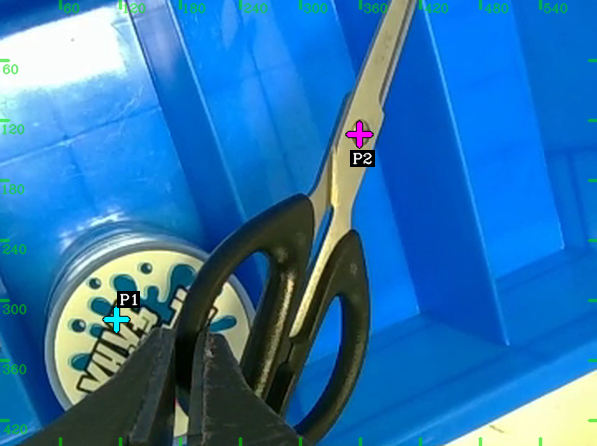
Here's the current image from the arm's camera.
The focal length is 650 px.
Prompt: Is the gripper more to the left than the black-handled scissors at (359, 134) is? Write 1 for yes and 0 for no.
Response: 1

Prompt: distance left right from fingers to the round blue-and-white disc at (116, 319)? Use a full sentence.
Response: The horizontal offset in the image from the tool tip to the round blue-and-white disc at (116, 319) is 0.022 meters to the left.

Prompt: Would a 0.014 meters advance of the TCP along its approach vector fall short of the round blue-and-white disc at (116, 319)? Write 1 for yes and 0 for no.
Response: 1

